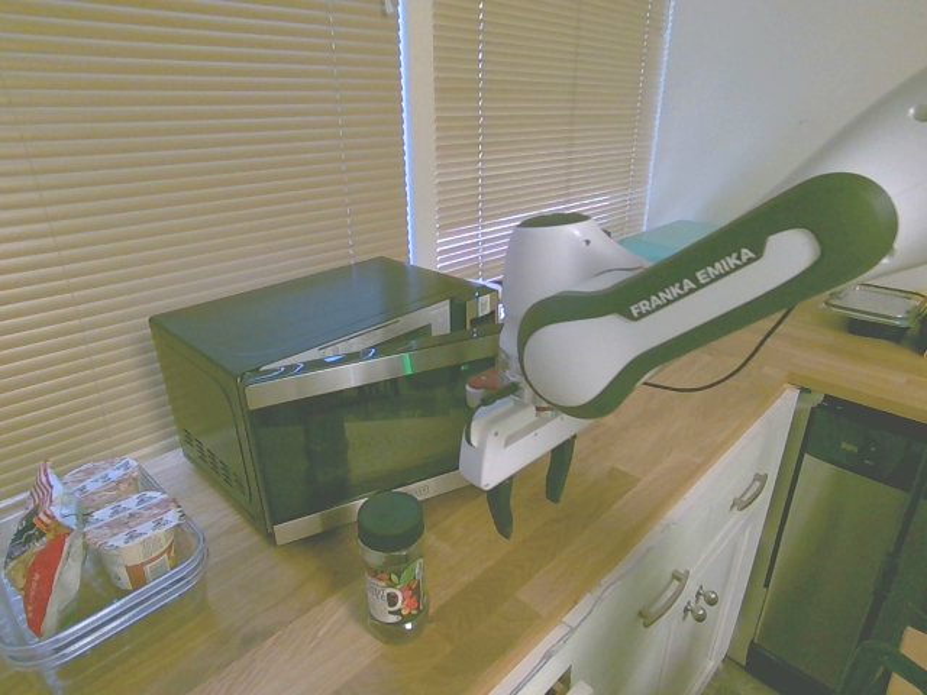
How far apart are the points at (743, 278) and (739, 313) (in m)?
0.022
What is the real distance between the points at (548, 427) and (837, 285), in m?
0.321
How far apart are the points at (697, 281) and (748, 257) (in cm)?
3.2
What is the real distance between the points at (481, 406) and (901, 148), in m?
0.357
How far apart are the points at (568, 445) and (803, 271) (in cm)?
37.5
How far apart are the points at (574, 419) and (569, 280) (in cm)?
19.1
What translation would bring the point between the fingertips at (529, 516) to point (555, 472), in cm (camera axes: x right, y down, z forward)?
3.1, -5.0, 0.5
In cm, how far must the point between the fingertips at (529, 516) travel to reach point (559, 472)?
6.2
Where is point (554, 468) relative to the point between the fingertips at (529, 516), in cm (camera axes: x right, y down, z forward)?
2.9, -5.5, 0.5
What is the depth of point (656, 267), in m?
0.382
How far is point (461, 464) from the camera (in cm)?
57.4
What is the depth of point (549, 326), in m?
0.425
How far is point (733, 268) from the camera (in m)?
0.352
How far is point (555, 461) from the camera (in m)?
0.678
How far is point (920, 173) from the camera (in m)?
0.314
